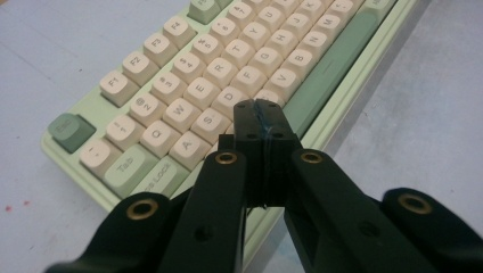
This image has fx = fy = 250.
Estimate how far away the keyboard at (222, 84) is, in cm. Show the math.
Real size ≈ 24.3 cm
Endpoints: (42, 144), (399, 27)
Size in the image = √((399 - 42)² + (144 - 27)²) = 376 px
Distance = focal length · real size / size in the image = 250 · 24.3 / 376 = 16.2 cm
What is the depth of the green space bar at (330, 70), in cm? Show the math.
Real size ≈ 1.7 cm
Endpoints: (319, 62), (342, 79)
Size in the image = √((342 - 319)² + (79 - 62)²) = 29 px
Distance = focal length · real size / size in the image = 250 · 1.7 / 29 = 14.7 cm
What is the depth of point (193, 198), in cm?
6.2
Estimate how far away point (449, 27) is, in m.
0.189
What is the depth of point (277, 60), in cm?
15.7
